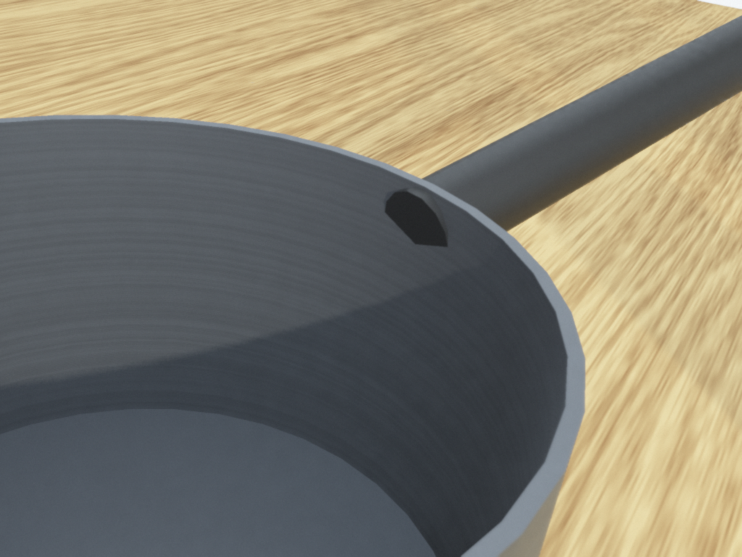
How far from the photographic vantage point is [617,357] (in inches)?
12.64

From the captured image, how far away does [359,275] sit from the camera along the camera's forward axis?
224 millimetres

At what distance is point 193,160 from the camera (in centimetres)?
22.6

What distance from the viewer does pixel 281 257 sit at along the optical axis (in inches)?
9.21

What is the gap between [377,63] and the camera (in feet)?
2.084

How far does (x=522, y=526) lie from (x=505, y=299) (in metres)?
0.077

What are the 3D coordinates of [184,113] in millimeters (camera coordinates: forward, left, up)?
(502, 109, 96)

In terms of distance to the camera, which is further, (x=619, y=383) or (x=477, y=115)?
(x=477, y=115)

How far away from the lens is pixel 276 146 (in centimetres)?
22.1

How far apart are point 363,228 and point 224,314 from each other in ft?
0.178

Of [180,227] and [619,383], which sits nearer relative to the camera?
[180,227]

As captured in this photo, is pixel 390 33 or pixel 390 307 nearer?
pixel 390 307

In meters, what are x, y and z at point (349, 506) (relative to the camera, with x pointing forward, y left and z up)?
(0.235, 0.006, -0.062)

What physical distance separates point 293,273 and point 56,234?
0.063 meters

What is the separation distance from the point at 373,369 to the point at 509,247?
0.068m

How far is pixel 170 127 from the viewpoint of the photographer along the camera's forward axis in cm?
22.2

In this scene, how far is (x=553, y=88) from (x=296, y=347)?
438 millimetres

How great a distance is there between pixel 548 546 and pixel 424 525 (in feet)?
0.119

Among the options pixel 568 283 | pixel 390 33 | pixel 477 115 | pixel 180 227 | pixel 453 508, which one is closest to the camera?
pixel 453 508

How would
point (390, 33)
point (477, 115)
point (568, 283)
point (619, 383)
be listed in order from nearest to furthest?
point (619, 383), point (568, 283), point (477, 115), point (390, 33)

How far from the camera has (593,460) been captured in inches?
10.58

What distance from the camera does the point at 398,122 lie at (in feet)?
1.723

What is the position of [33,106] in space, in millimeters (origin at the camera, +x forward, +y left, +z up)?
(488, 191, 97)
